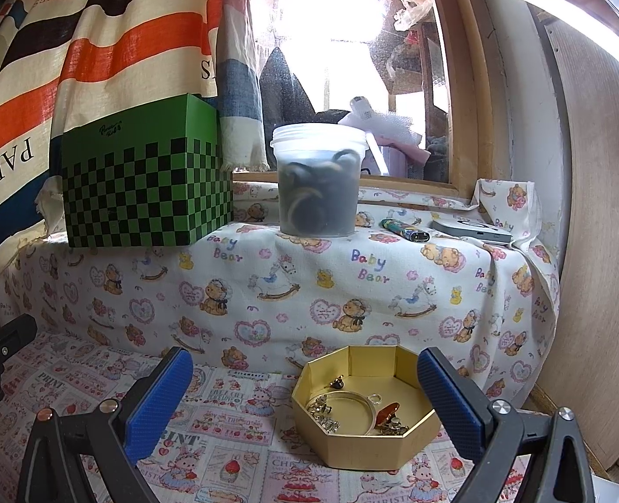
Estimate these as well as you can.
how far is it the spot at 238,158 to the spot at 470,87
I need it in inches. 15.5 inches
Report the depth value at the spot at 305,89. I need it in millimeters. 706 millimeters
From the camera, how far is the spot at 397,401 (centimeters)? 21.2 centimeters
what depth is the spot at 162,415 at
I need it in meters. 0.071 meters
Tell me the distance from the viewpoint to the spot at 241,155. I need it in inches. 10.2 inches
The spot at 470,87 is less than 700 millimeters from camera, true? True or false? true
